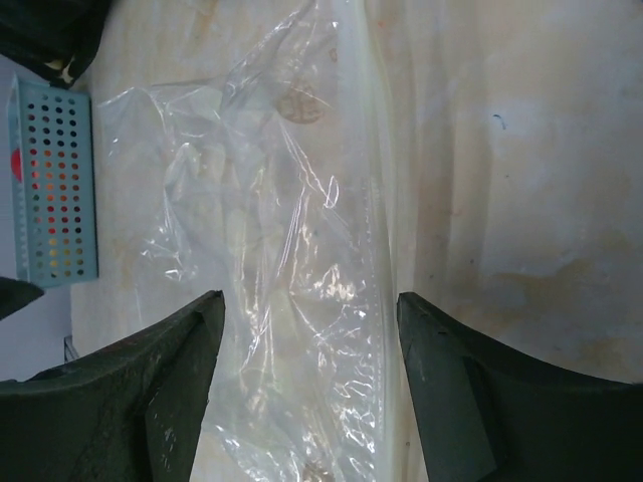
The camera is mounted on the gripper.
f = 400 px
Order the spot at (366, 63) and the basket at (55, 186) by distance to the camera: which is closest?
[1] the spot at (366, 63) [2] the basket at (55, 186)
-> 1
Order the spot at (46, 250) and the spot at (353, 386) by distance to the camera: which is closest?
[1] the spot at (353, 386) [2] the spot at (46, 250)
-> 1
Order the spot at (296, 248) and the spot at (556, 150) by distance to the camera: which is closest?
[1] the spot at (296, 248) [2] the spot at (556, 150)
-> 2
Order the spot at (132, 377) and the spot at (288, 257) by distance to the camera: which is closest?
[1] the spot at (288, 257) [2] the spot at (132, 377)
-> 2
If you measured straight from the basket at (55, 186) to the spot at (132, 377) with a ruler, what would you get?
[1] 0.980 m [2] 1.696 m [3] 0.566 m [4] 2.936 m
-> 3
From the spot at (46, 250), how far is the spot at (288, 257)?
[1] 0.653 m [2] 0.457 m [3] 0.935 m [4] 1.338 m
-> 2
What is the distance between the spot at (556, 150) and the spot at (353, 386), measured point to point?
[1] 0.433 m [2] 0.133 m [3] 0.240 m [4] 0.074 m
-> 2
